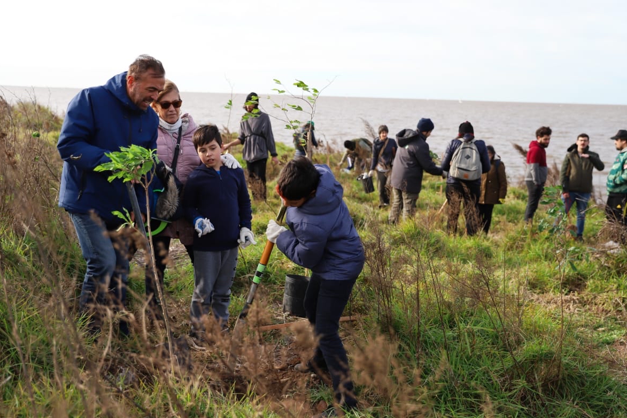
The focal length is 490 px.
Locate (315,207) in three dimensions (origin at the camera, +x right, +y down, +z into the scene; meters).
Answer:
(0.01, -0.01, 2.82)

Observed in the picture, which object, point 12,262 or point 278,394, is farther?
point 12,262

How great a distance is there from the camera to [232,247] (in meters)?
3.45

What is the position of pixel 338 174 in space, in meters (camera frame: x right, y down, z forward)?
(0.59, -0.82, 11.67)

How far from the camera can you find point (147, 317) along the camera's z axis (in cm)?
319

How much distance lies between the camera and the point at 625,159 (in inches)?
264

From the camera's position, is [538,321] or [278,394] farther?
[538,321]

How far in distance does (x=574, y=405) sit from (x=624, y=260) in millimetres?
2973

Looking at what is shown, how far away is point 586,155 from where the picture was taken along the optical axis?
7.34 metres

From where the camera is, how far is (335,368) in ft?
9.61

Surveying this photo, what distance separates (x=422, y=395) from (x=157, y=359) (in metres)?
1.56

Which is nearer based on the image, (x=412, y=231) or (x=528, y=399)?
(x=528, y=399)

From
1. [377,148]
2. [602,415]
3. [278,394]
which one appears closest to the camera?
[278,394]

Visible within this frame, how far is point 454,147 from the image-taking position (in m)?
6.65

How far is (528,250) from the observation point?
623 centimetres

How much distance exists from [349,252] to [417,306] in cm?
81

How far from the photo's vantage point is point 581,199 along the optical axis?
738 cm

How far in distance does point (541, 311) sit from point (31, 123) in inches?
211

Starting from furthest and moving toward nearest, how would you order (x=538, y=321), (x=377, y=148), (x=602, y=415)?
(x=377, y=148) → (x=538, y=321) → (x=602, y=415)

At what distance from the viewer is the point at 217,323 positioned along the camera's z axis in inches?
67.3

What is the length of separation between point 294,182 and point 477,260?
1.85 metres

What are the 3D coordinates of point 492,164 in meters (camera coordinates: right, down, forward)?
(2.50, -0.62, 6.93)

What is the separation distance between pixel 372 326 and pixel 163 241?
171cm
